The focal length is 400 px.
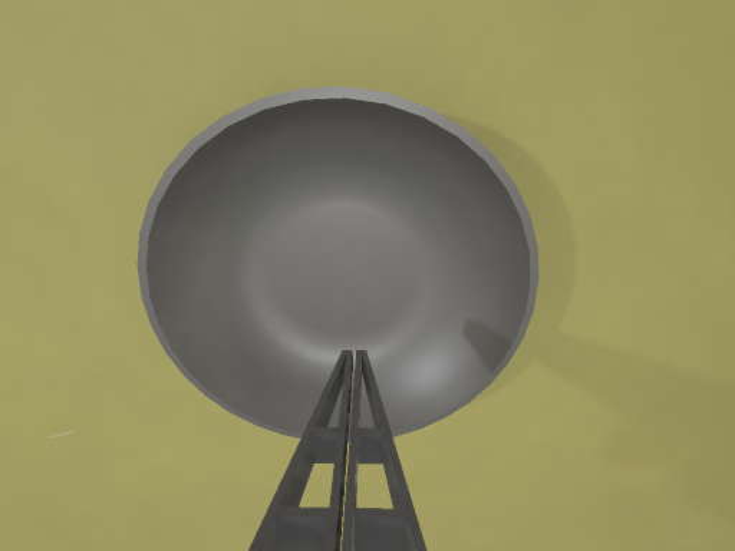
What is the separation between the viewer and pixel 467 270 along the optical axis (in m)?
0.161

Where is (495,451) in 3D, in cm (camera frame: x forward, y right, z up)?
(22.3, 7.2, -9.9)

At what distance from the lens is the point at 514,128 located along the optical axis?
147mm

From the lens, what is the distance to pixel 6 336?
0.184 meters

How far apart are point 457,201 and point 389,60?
0.054 m

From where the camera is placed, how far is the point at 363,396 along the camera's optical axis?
0.183 meters

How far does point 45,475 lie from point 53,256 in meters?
0.146

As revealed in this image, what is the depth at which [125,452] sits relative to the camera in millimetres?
219

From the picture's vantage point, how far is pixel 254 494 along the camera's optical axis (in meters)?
0.236

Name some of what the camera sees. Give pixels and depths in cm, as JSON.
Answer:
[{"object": "bowl", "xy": [338, 258], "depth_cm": 16.5}]

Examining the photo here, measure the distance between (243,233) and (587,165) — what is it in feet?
0.451

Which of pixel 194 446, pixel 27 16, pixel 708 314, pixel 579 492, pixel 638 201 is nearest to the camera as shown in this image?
pixel 27 16

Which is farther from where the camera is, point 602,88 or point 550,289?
point 550,289

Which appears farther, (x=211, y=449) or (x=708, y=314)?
(x=211, y=449)

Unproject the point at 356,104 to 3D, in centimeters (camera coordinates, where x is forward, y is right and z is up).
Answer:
(11.8, -0.3, 5.1)

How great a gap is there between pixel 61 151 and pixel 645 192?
22.7 cm

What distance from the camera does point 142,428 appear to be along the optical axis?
0.692 feet

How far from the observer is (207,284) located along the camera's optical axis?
0.524 ft
